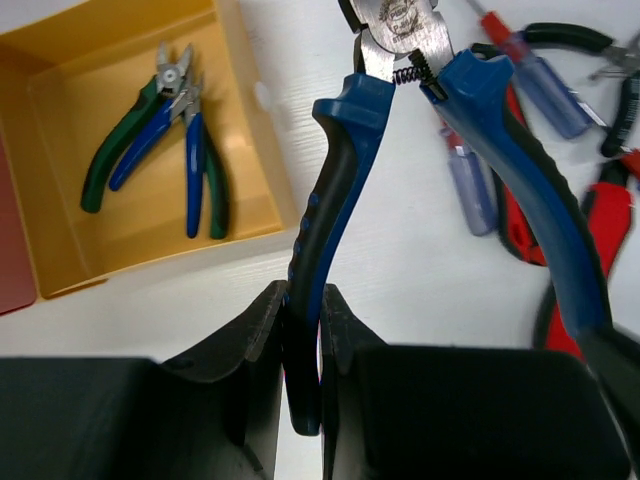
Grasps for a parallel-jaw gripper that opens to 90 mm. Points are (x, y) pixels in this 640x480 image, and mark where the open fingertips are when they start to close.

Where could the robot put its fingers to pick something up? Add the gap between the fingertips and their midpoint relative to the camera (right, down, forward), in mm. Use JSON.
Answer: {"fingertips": [[115, 91], [173, 171]], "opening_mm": 80, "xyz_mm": [-136, -91, 307]}

